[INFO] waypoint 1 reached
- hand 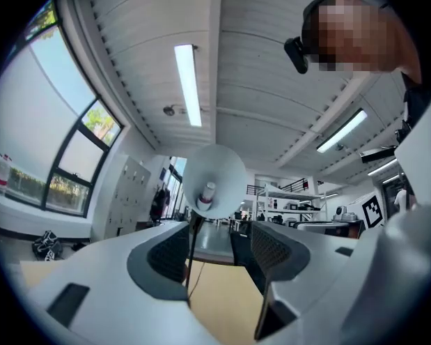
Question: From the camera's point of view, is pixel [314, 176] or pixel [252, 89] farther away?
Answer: pixel [314, 176]

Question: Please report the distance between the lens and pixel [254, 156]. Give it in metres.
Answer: 2.86 m

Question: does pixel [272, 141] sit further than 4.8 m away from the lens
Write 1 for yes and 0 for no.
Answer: 0

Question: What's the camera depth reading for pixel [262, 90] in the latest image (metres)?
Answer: 1.21 m

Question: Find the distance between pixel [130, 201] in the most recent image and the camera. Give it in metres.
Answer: 1.80 m

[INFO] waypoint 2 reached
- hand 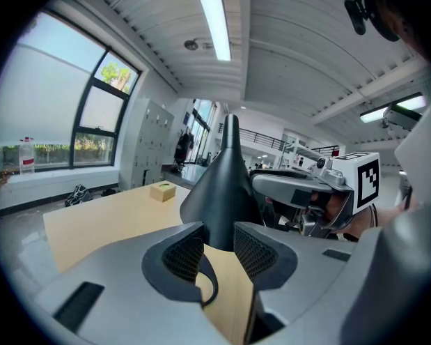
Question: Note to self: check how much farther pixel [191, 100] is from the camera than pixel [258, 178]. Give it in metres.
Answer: 3.26 m

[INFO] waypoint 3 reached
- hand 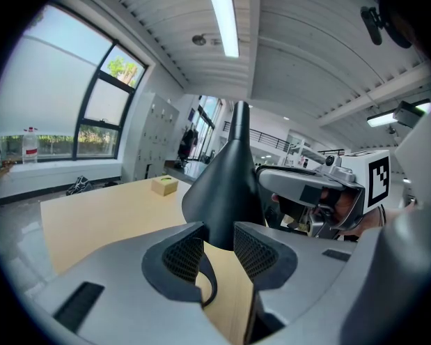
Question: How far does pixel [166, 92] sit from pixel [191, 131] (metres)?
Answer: 1.22 m

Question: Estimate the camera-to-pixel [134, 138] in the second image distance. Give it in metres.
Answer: 1.58 m

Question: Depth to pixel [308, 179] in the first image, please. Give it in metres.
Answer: 2.85 m

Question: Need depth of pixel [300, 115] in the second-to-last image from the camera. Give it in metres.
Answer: 2.03 m

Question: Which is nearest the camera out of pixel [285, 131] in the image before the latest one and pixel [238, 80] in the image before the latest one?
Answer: pixel [238, 80] in the image before the latest one

